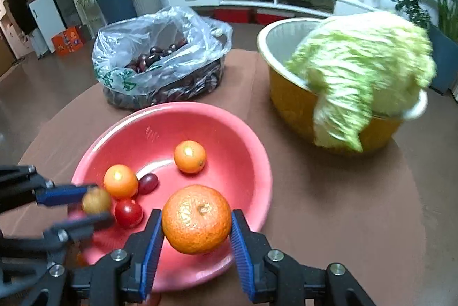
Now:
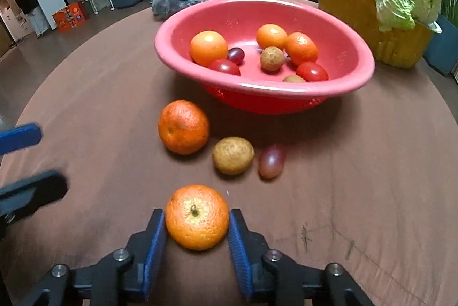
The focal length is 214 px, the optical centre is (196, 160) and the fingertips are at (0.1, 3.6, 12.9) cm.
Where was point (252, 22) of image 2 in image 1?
[173, 134]
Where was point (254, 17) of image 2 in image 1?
[176, 128]
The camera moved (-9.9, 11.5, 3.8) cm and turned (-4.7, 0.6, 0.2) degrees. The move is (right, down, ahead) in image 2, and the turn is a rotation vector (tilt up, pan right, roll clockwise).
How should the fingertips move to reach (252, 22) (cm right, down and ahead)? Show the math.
Same point in image 1: (173, 134)
Lens distortion: too large to triangulate
Depth ≈ 21.6 cm
Right of the camera ≈ 6.9 cm
Down from the camera ≈ -17.0 cm
Offset = (right, down, depth) − fingertips = (6.9, -17.0, 21.6) − (0.1, 3.6, 12.9) = (6.8, -20.6, 8.7) cm
Between the fingers? no
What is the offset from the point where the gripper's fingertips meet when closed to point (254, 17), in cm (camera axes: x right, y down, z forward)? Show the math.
Same point in image 1: (176, 128)
Lens distortion: too large to triangulate
Depth ≈ 21.2 cm
Right of the camera ≈ 7.1 cm
Down from the camera ≈ -17.5 cm
Offset = (right, down, depth) − fingertips = (7.1, -17.5, 21.2) − (0.1, 3.6, 12.9) = (7.0, -21.1, 8.3) cm
Between the fingers? no
